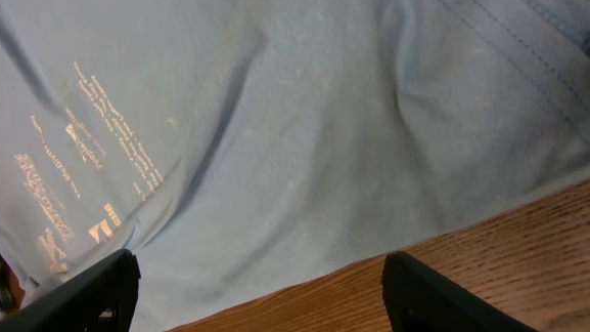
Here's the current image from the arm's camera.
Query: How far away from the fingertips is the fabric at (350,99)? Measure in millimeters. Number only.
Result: 97
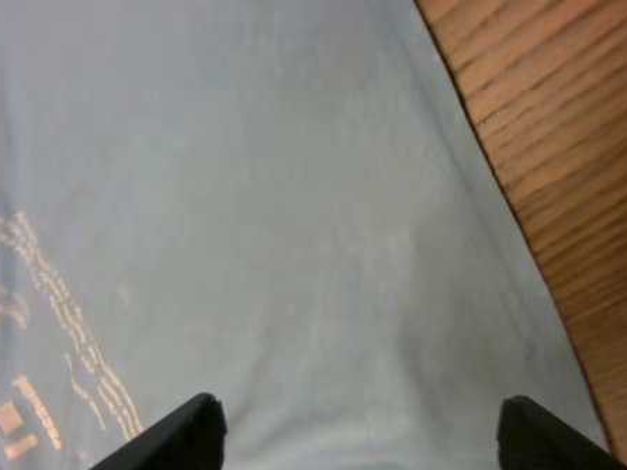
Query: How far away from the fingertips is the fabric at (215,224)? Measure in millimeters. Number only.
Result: 143
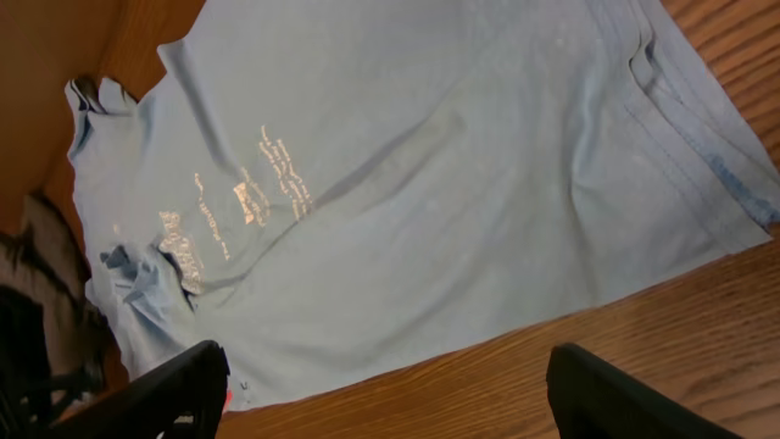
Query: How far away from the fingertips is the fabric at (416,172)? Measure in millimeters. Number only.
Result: 183
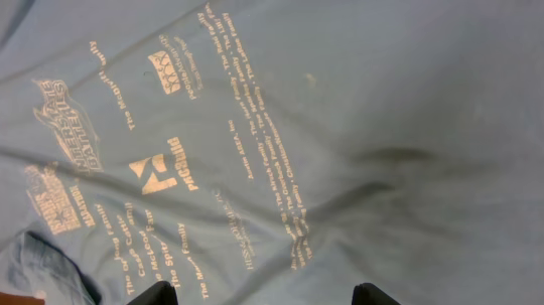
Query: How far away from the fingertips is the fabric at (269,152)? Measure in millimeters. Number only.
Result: 197
